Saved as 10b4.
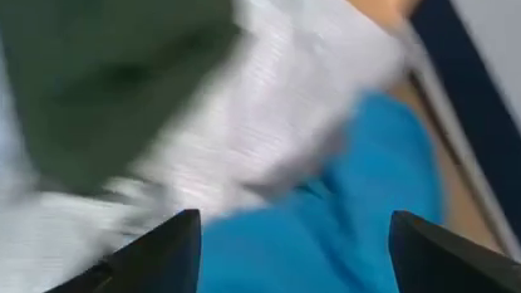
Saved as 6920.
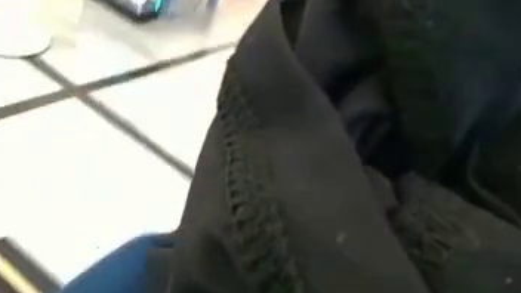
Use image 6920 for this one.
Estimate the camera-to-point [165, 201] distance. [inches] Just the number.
79.2
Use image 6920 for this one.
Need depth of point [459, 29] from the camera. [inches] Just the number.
3.7
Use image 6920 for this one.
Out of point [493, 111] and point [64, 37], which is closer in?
point [493, 111]
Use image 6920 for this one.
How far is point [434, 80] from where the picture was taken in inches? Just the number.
3.7
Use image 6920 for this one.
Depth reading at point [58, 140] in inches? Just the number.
82.7
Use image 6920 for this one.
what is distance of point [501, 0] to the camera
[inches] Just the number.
3.7
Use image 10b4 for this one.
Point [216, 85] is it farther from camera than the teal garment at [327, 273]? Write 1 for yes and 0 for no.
1
